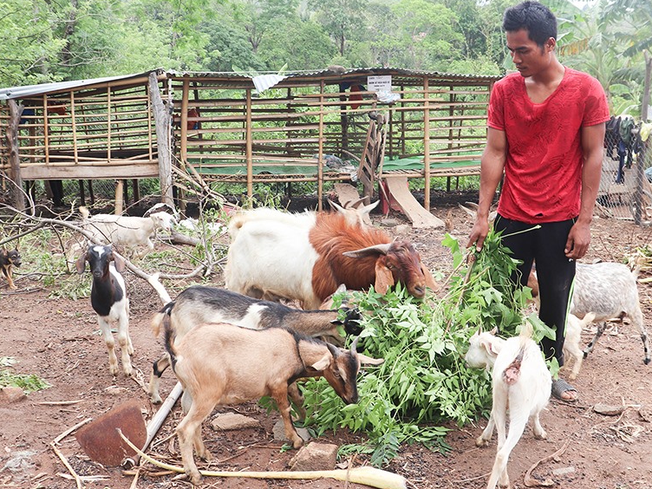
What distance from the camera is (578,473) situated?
375cm

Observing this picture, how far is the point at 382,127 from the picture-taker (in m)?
13.6

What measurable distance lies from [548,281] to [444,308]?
70 cm

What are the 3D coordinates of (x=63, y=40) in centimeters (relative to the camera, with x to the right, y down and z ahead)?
(-612, -477, 1502)

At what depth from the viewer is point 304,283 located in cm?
554

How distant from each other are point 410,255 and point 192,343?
1.80m

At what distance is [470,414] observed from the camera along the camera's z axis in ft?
13.6

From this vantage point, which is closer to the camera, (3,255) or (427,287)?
(427,287)

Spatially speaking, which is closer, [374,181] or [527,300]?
[527,300]

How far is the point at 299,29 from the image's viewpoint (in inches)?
1215

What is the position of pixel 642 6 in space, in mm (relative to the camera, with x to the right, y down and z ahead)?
(9895, -7431, 19727)

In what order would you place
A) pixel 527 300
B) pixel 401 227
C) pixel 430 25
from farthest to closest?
pixel 430 25 > pixel 401 227 > pixel 527 300

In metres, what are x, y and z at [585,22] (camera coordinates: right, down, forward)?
(9.23, -7.87, 22.50)

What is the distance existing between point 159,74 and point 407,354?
29.6 ft

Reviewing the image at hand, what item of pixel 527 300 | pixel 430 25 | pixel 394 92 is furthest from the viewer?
pixel 430 25

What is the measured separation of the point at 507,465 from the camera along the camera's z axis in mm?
3800

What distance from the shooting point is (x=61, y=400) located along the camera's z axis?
493cm

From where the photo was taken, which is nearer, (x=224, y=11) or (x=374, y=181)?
(x=374, y=181)

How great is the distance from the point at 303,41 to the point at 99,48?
14788mm

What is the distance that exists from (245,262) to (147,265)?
314 cm

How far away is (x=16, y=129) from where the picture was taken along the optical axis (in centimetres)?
1228

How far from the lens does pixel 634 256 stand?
336 inches

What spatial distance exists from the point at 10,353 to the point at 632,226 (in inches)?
391
